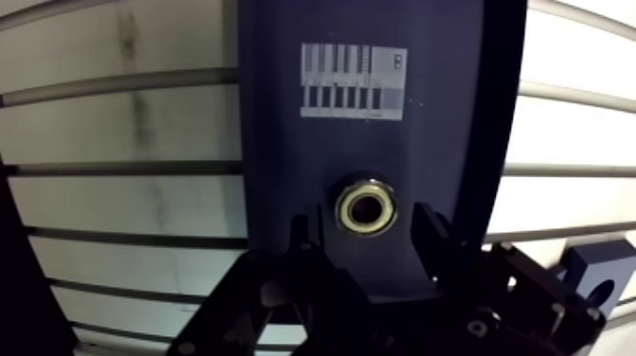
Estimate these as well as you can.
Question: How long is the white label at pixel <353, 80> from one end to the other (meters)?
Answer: About 0.051 m.

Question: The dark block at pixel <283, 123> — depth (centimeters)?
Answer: About 17.6 cm.

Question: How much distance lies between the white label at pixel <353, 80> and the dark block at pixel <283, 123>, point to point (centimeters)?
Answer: About 4.0 cm.

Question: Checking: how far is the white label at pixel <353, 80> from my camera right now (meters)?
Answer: About 0.166 m.

